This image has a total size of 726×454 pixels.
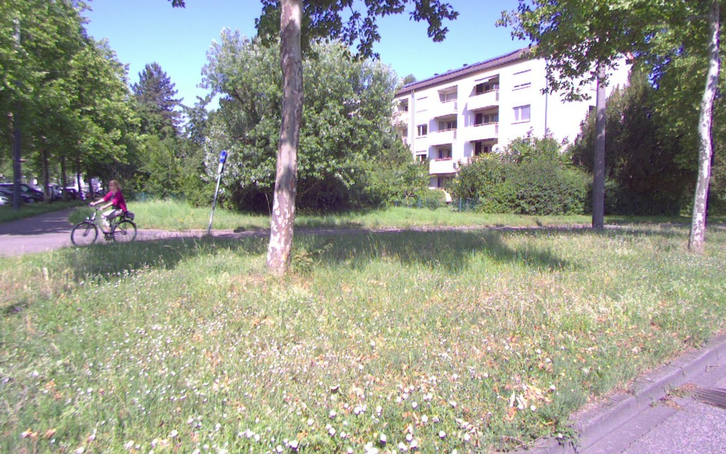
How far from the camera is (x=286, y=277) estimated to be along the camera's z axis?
24.2ft

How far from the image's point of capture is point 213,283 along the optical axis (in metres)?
6.90

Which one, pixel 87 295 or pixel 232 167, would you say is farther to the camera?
pixel 232 167

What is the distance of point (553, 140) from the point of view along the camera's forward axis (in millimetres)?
35229

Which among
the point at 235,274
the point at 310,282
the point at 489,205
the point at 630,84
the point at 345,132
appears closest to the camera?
the point at 310,282

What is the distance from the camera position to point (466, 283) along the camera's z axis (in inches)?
304

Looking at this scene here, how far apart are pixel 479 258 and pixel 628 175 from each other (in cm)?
2993

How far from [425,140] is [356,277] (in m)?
46.8

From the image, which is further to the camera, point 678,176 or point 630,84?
point 630,84

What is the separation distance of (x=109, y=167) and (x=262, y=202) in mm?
15818

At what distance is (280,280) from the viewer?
733 cm

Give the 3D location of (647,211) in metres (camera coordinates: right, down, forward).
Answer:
(20.68, -1.12, 37.49)

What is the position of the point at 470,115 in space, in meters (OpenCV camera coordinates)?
(10.05, -10.04, 47.16)

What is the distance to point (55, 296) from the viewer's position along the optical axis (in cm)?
567

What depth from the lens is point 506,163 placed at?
107 ft

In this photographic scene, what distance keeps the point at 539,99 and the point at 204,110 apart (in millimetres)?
25925

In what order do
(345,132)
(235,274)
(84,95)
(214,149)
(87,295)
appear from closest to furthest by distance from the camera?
(87,295)
(235,274)
(345,132)
(214,149)
(84,95)

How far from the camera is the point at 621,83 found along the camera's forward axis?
1551 inches

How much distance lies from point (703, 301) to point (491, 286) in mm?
2675

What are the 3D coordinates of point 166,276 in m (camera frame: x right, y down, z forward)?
(-3.14, 0.76, 7.99)

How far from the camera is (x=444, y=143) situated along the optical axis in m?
50.7

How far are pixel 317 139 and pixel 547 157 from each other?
16.4 meters

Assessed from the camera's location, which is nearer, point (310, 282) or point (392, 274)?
point (310, 282)
